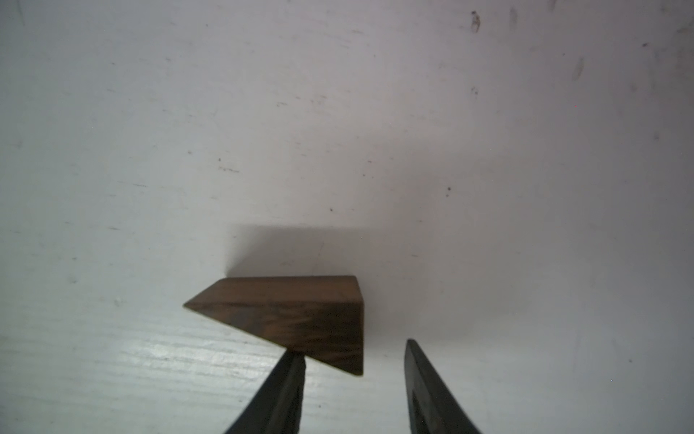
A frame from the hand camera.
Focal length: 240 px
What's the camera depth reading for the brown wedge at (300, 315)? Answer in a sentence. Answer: The camera is separated from the brown wedge at (300, 315) by 3 inches.
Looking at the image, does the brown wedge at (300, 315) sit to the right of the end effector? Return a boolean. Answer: False
